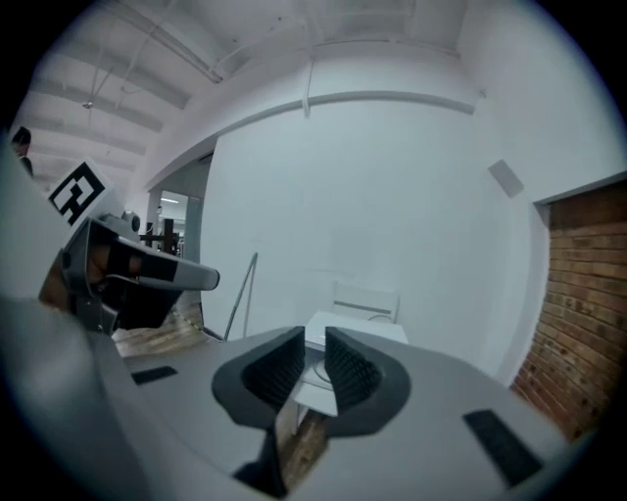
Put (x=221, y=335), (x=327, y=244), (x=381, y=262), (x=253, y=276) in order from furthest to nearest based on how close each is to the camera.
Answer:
(x=221, y=335)
(x=253, y=276)
(x=327, y=244)
(x=381, y=262)

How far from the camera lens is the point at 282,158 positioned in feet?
2.966

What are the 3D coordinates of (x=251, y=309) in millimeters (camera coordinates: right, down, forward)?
(-476, 442, 1028)

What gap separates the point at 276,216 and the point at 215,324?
1.194 metres

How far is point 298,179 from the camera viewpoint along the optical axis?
34.32 inches

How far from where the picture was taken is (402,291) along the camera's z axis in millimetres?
694

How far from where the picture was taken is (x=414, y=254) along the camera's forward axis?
0.675 meters

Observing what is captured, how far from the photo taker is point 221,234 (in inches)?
43.18

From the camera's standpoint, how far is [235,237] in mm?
1045

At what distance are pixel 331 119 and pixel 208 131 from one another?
137.6 centimetres

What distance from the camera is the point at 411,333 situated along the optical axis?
0.667 meters

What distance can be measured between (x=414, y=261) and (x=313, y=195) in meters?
0.672

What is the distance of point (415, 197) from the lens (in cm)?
66.6

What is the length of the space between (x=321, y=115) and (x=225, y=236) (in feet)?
3.754

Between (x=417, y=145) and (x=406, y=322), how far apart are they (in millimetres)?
1002

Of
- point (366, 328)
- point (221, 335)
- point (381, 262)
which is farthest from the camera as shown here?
point (221, 335)

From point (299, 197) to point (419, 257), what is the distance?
75.7cm

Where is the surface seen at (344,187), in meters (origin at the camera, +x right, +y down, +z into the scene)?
(0.168, -0.360, 0.787)

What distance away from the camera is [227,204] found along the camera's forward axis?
3.511ft

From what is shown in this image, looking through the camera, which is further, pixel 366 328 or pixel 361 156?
pixel 361 156

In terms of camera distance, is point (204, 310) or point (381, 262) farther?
point (204, 310)

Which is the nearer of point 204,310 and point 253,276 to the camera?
point 253,276

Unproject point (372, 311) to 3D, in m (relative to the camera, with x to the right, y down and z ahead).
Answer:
(0.307, 0.319, 0.720)
